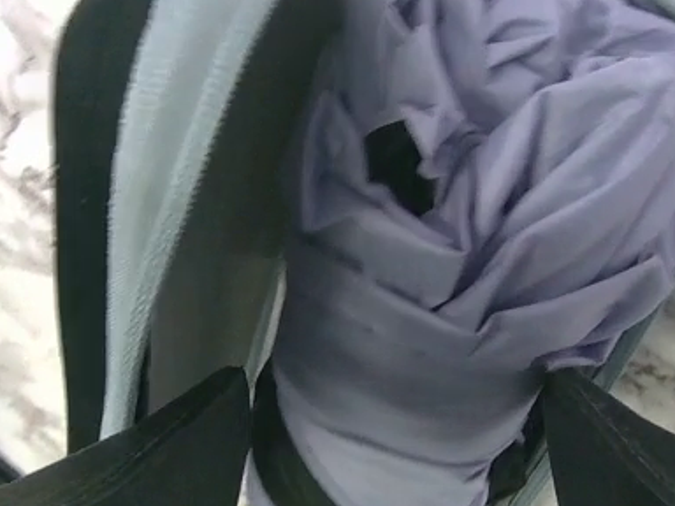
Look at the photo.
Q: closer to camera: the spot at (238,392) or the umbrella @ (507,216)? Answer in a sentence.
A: It's the umbrella @ (507,216).
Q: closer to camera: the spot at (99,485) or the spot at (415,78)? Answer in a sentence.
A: It's the spot at (99,485).
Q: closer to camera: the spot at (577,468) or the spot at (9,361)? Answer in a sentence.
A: It's the spot at (577,468).
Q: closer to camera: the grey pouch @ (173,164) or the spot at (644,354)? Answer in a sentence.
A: It's the grey pouch @ (173,164).
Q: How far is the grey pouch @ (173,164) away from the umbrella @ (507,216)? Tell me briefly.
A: Approximately 0.055 m.
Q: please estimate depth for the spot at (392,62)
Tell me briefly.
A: Maybe 0.121 m.
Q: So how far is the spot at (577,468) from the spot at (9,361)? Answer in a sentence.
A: I'd say 0.316 m.
